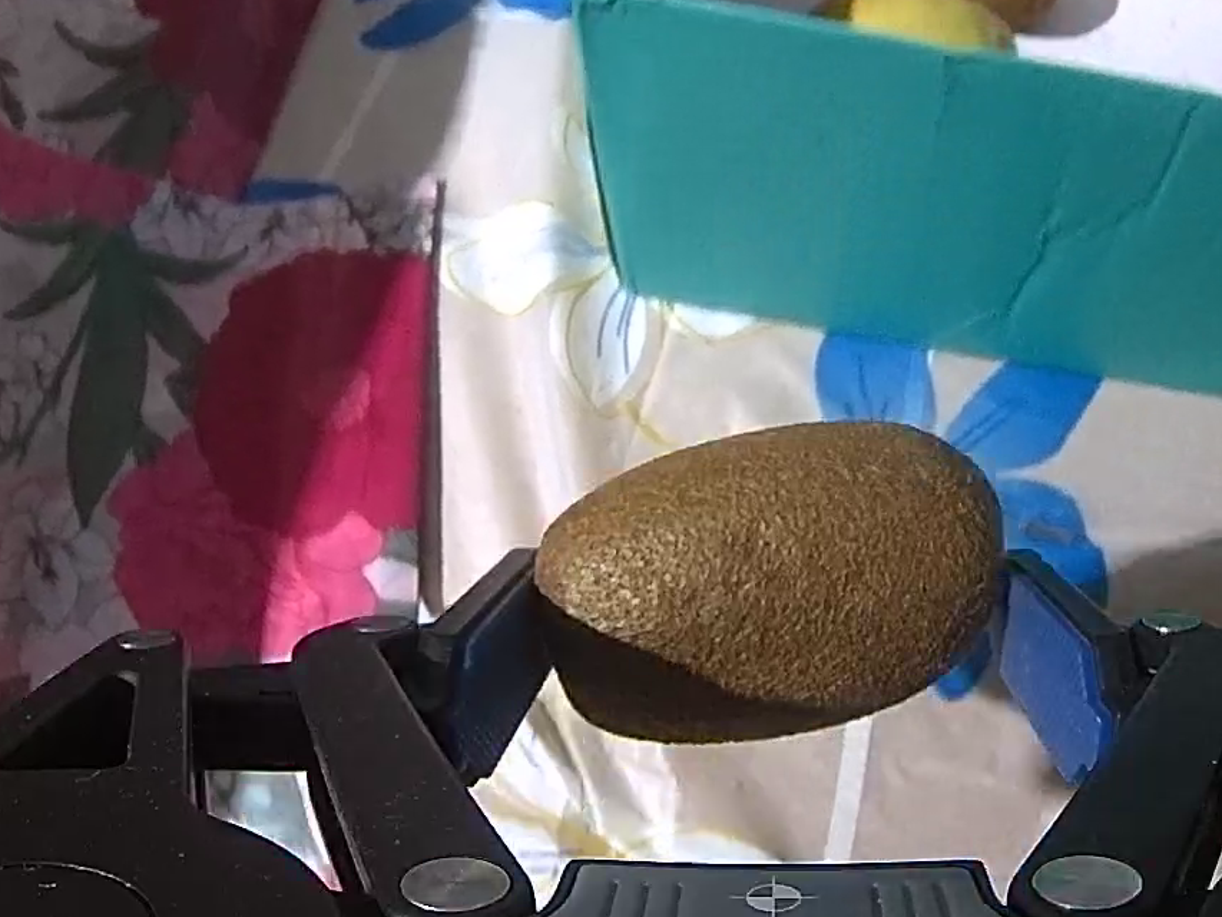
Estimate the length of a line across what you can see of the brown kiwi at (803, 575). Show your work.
True span ~ 5.8 cm
Edge pixels: (547, 627), (1000, 536)
Apparent span = sqrt((1000 - 547)**2 + (627 - 536)**2) = 462 px
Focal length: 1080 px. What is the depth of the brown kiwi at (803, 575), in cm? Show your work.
Depth = focal length * true span / apparent span = 1080 * 5.8 / 462 = 13.6 cm
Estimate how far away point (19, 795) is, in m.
0.061
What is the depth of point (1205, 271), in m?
0.235
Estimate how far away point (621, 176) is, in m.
0.253
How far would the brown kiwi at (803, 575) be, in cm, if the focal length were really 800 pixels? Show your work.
Depth = focal length * true span / apparent span = 800 * 5.8 / 462 = 10.0 cm
